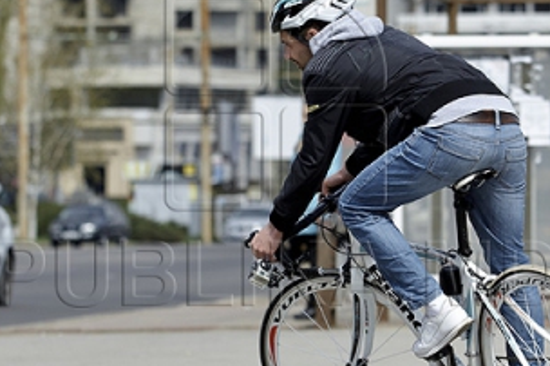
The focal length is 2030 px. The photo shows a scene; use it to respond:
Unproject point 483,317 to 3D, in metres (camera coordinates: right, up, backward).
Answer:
(0.72, -0.46, -6.98)

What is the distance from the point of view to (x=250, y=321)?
53.8ft

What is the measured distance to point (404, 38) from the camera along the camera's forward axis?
7137mm

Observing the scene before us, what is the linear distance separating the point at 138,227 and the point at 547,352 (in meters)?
54.1

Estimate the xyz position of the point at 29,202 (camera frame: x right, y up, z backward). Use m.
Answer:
(-7.18, -0.56, -59.34)

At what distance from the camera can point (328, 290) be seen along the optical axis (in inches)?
295

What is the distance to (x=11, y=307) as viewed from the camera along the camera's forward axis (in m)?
22.3

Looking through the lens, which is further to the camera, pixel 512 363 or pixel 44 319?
pixel 44 319

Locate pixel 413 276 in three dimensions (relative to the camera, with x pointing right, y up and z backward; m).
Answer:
(0.47, -0.32, -6.96)

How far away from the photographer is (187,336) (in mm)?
15194

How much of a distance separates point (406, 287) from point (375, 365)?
0.58m

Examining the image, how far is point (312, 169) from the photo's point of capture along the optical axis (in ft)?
22.7

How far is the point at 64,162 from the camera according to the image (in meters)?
70.3

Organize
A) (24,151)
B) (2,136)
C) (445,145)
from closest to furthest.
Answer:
(445,145) < (24,151) < (2,136)

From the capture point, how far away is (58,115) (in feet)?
222

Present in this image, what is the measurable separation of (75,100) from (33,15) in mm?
3337

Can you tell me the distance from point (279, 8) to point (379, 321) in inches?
47.9

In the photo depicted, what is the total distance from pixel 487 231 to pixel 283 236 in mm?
721

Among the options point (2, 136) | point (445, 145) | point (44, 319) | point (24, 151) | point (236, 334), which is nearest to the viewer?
point (445, 145)

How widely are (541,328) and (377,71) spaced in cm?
103

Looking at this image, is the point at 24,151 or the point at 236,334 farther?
the point at 24,151

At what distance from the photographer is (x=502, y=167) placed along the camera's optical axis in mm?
6984

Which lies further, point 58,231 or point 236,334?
point 58,231
